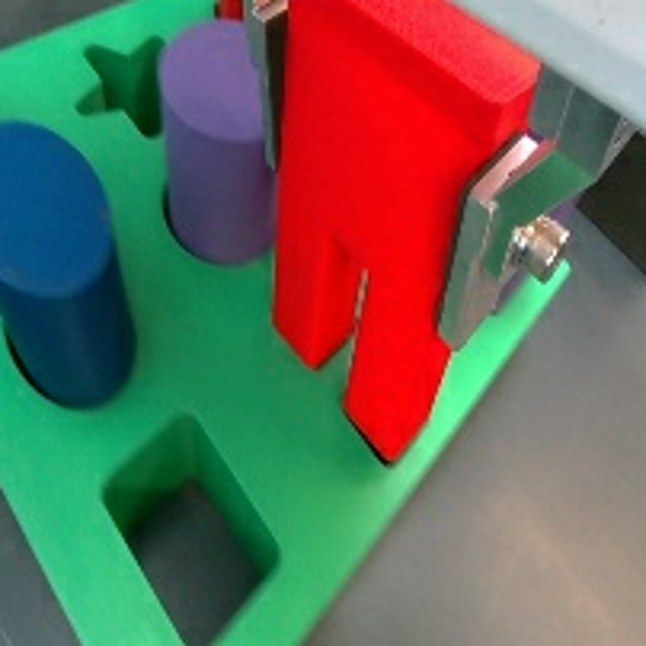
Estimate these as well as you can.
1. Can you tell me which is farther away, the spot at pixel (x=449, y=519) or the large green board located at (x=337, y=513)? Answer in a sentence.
It would be the spot at pixel (x=449, y=519).
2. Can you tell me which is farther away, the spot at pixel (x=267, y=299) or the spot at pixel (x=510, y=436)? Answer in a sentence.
It would be the spot at pixel (x=510, y=436).
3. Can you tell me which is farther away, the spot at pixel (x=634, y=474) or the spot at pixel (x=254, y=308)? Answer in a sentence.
It would be the spot at pixel (x=634, y=474).
